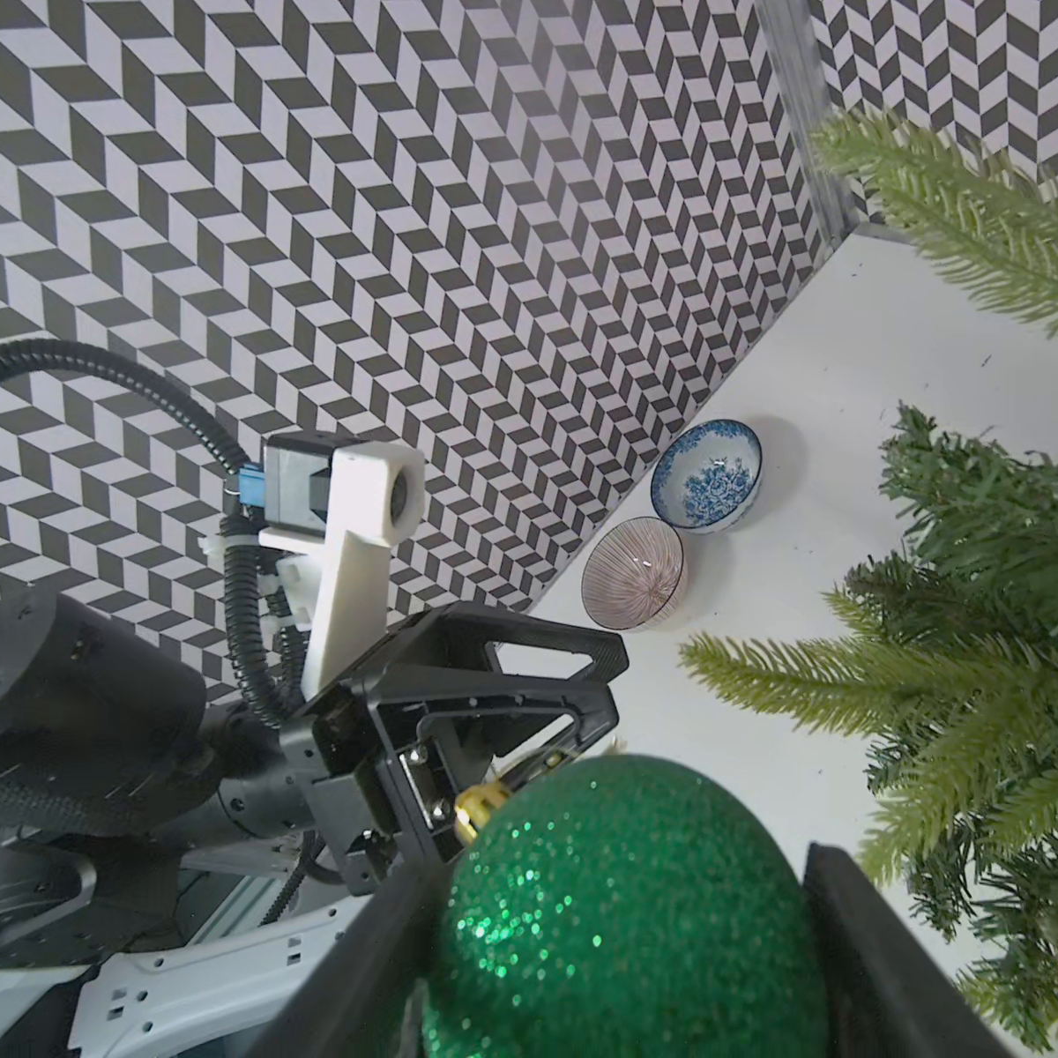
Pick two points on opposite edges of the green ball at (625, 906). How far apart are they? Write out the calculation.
Actual span ≈ 4.6 cm
Opposite edges: (446, 906), (807, 906)
Span in pixels = 807 - 446 = 361 px
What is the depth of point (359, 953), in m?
0.070
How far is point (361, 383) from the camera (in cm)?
56.7
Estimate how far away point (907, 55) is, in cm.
53.9
